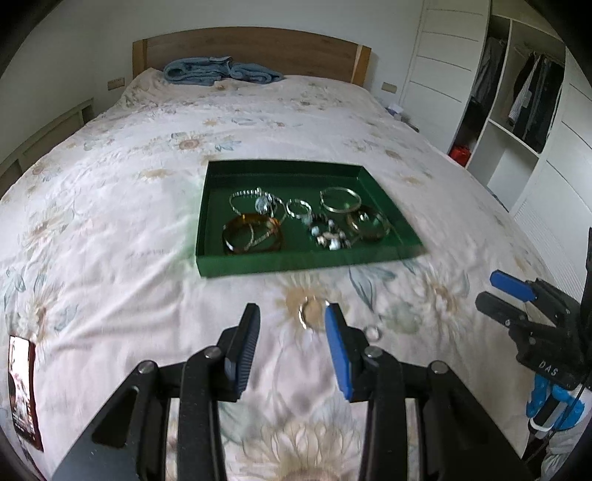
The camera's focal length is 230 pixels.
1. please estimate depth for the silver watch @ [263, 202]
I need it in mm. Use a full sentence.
Along the camera's viewing axis, the silver watch @ [263, 202] is 326 mm out.
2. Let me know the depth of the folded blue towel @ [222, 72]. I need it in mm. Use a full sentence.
The z-distance from the camera to the folded blue towel @ [222, 72] is 1023 mm.
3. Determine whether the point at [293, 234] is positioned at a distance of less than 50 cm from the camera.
yes
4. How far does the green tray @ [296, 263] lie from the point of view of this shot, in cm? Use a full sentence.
The green tray @ [296, 263] is at a depth of 25.7 cm.
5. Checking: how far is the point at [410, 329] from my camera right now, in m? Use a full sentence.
Measured from the camera, the point at [410, 329] is 0.232 m away.
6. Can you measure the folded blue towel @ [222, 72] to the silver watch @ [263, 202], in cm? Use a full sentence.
The distance from the folded blue towel @ [222, 72] to the silver watch @ [263, 202] is 128.1 cm.
